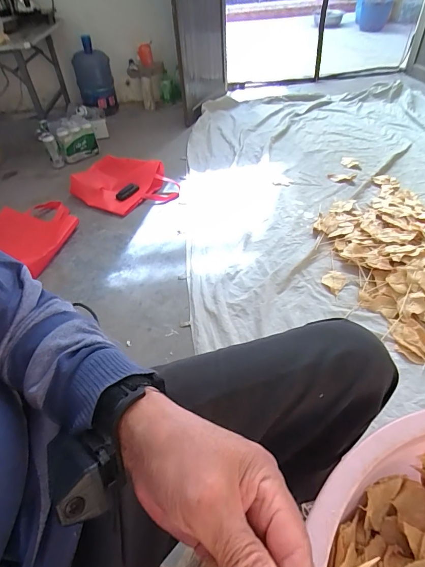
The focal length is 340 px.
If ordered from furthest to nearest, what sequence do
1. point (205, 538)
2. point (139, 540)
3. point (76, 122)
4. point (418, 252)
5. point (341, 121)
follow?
point (341, 121)
point (76, 122)
point (418, 252)
point (139, 540)
point (205, 538)

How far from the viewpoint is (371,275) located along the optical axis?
1.01 meters

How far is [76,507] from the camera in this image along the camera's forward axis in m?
0.20

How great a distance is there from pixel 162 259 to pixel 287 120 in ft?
4.01

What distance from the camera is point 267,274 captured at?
3.550ft

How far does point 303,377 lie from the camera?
0.35 metres

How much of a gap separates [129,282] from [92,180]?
56.2 centimetres

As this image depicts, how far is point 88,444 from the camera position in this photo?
0.23 metres

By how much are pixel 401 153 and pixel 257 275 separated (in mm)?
1047

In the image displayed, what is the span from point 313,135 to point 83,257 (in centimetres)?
130.4

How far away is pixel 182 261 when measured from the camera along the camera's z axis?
1.15m

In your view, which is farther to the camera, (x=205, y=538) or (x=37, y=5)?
(x=37, y=5)

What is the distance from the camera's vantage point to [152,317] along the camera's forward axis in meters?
1.01

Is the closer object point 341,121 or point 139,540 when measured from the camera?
point 139,540

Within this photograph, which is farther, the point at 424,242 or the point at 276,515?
the point at 424,242

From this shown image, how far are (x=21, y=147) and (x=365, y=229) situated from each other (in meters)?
1.64

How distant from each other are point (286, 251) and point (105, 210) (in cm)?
72.1

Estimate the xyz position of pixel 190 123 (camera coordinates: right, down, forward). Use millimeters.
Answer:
(-117, -860, 1823)

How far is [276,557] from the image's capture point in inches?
6.83

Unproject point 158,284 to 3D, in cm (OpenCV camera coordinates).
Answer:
(-17.3, 0.2, 108.9)

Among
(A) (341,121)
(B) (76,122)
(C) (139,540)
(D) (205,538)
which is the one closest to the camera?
(D) (205,538)

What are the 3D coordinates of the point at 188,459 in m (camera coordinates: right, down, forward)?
(-0.014, 0.100, 0.193)

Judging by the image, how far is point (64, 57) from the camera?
1.75 m
